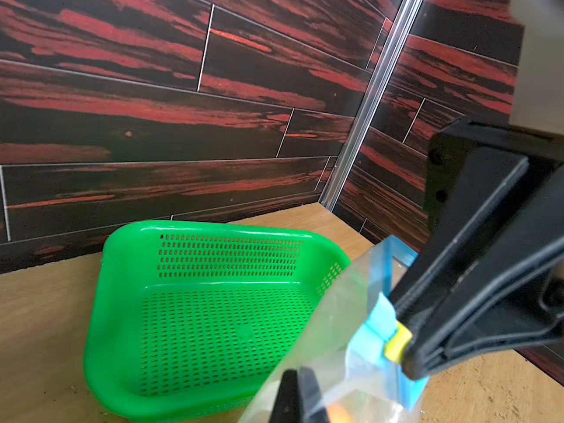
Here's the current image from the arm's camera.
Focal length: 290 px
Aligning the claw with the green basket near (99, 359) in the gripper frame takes 17cm to the left and 13cm down.
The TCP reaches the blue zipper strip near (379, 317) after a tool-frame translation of 3cm to the right, 2cm up and 1cm forward.
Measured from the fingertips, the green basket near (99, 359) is 24cm away.
